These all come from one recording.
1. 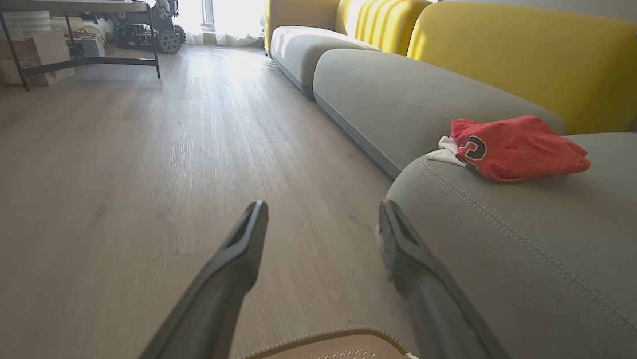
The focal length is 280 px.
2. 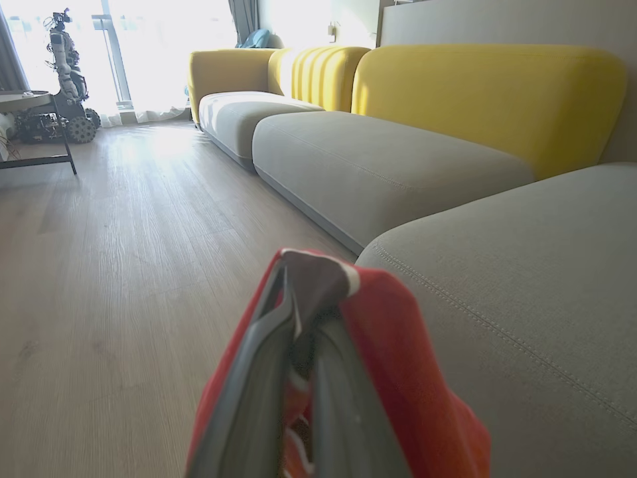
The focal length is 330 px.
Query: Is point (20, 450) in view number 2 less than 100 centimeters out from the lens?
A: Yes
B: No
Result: A: Yes
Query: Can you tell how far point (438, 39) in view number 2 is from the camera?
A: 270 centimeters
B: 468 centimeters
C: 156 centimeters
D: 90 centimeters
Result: C: 156 centimeters
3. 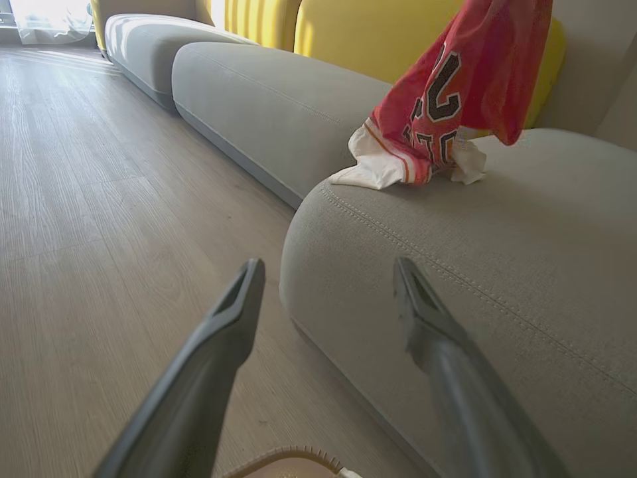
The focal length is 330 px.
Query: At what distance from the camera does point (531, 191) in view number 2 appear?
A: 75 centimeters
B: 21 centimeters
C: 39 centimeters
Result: A: 75 centimeters
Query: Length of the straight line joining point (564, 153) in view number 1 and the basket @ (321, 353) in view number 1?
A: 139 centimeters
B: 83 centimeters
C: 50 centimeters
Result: C: 50 centimeters
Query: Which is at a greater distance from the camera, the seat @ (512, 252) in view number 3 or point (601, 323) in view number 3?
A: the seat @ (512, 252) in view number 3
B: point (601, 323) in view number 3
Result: A: the seat @ (512, 252) in view number 3
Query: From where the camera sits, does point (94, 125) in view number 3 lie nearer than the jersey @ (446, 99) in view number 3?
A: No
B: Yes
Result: A: No
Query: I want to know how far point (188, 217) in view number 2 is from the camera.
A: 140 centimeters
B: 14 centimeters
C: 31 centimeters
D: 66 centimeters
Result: A: 140 centimeters
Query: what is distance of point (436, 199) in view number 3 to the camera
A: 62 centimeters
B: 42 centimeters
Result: B: 42 centimeters
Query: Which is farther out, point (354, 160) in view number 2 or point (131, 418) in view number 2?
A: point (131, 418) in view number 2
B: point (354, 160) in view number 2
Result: B: point (354, 160) in view number 2
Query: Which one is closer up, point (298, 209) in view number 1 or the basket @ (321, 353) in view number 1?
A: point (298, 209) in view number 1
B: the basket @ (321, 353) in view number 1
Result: B: the basket @ (321, 353) in view number 1
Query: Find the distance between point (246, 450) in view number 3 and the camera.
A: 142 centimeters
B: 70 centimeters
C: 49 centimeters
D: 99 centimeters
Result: C: 49 centimeters
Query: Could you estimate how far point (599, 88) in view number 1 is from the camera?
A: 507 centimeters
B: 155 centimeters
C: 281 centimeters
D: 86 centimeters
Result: D: 86 centimeters
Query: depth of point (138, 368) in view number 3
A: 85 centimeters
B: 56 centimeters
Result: B: 56 centimeters
